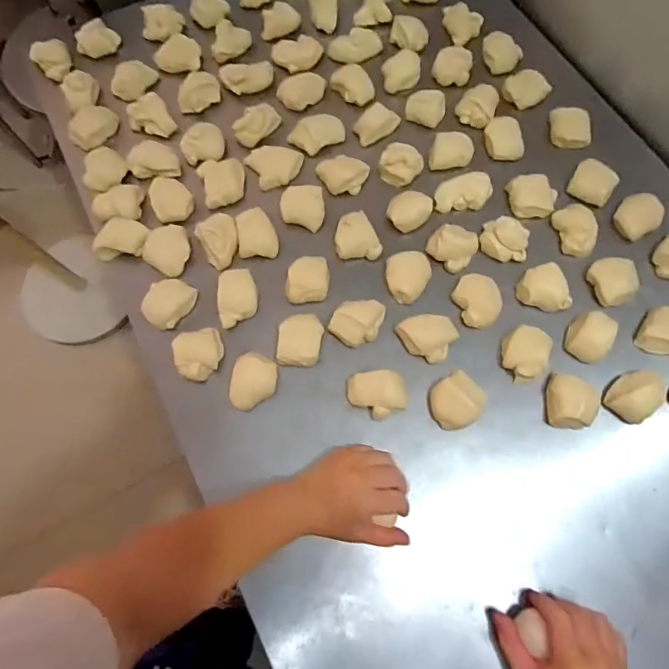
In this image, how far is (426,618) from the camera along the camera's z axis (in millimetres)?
518

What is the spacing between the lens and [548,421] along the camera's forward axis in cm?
56.7

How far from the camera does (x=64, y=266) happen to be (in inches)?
57.57

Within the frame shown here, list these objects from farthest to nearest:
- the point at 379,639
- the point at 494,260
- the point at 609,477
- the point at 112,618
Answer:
the point at 494,260
the point at 609,477
the point at 379,639
the point at 112,618

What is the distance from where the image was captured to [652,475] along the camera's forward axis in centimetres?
56.4

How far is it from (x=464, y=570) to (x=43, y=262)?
4.737 feet

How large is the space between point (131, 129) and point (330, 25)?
38.6 centimetres

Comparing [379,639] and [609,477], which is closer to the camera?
[379,639]

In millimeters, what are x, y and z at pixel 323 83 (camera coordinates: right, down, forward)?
(-17, -405, 735)

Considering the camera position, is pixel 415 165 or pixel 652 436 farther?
pixel 415 165

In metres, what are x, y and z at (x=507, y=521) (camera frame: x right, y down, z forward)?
(0.198, 0.212, 0.545)

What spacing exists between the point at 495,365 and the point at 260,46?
68.7cm

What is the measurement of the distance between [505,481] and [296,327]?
30.4 centimetres

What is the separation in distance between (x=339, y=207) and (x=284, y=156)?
113 mm

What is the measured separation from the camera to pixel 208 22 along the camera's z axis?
2.564 feet

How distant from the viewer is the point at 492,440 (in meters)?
0.559

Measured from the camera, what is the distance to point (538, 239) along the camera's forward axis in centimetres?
66.1

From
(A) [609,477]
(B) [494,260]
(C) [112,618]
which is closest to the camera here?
(C) [112,618]

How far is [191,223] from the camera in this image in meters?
0.665

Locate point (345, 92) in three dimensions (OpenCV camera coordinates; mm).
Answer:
(18, -389, 729)

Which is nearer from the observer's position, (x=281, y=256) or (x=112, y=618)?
(x=112, y=618)

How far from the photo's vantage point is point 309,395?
1.963 feet

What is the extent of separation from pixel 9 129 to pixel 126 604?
74.90 inches
